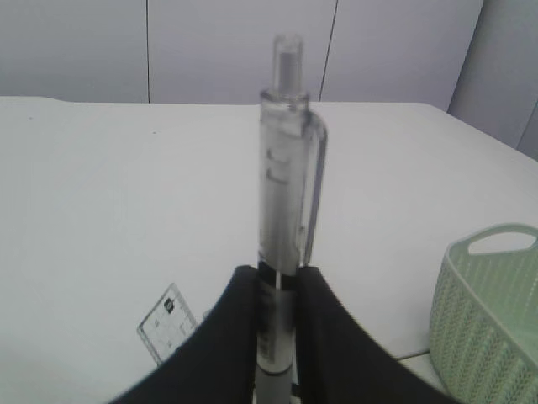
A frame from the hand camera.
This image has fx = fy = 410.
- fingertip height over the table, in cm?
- Approx. 16.7 cm.
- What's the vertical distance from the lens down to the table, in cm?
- Approx. 25.3 cm.
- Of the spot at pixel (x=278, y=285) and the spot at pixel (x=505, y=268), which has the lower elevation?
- The spot at pixel (x=505, y=268).
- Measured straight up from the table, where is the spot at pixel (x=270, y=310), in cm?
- Approx. 17.0 cm.
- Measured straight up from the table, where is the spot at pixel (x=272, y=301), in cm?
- Approx. 17.3 cm.
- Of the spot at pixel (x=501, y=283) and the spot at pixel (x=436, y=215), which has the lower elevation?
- The spot at pixel (x=436, y=215).
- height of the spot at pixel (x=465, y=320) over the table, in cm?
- Approx. 6.9 cm.
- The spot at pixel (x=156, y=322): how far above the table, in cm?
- Approx. 13.4 cm.
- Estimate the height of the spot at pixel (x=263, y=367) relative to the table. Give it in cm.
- Approx. 15.1 cm.
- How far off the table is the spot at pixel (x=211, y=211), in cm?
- Approx. 0.0 cm.
